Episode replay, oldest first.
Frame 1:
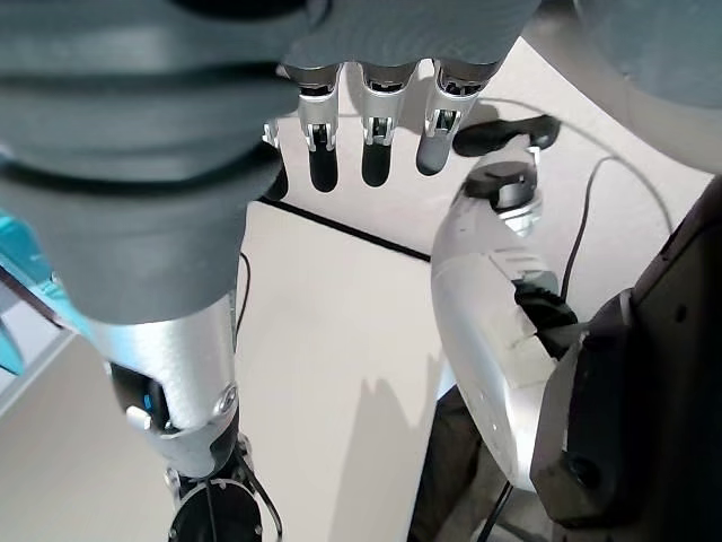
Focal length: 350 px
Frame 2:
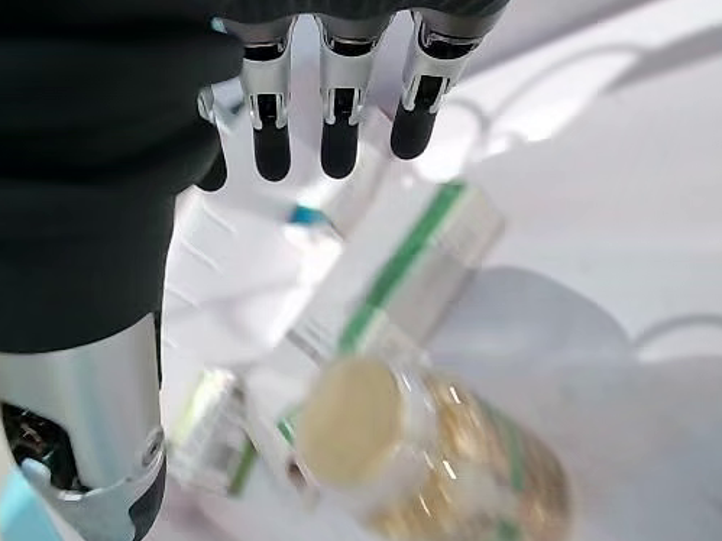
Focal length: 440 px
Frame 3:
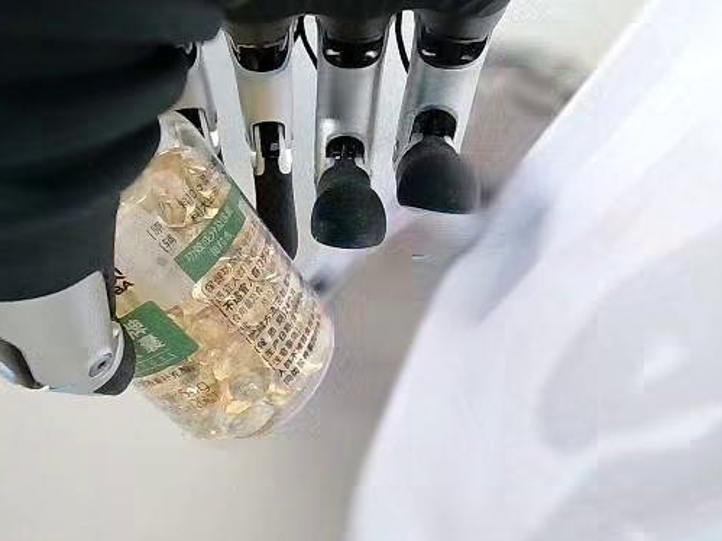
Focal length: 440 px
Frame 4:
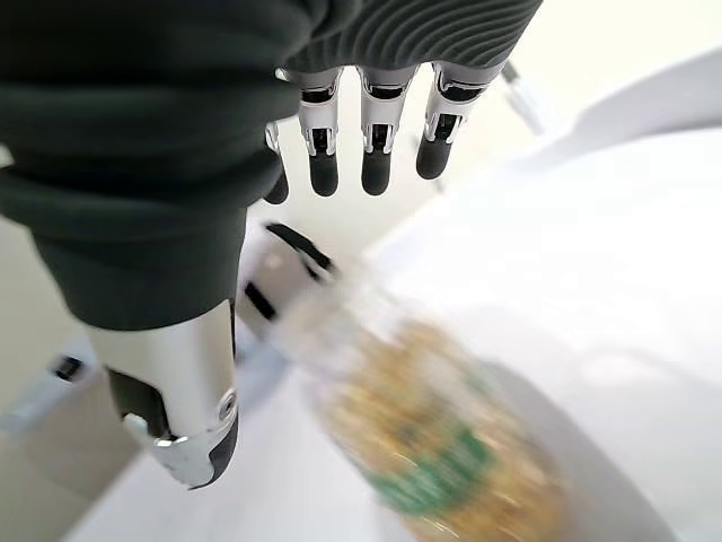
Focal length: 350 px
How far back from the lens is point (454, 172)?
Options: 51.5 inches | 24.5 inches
24.5 inches
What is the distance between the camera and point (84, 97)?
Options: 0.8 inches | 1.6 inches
1.6 inches
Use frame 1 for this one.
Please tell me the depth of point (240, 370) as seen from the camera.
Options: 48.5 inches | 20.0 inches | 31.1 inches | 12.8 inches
31.1 inches
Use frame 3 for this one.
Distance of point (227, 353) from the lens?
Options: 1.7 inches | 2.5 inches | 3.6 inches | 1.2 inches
3.6 inches
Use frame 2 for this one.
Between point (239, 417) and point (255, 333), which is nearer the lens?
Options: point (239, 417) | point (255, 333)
point (239, 417)
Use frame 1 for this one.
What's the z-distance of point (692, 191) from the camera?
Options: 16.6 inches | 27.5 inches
27.5 inches
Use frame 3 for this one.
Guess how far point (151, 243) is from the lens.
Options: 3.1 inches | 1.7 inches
3.1 inches
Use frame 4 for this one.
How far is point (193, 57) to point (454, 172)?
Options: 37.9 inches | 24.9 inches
24.9 inches
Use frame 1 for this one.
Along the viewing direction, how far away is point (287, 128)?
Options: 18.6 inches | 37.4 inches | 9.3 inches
37.4 inches
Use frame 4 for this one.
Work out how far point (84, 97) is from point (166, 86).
0.4 inches
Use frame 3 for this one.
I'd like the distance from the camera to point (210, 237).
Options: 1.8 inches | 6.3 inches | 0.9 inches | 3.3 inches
3.3 inches
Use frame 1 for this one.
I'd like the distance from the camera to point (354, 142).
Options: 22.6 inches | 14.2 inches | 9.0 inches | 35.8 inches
35.8 inches
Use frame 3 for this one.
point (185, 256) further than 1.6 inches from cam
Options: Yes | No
Yes
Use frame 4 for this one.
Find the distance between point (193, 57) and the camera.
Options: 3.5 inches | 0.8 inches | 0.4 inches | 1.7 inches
1.7 inches
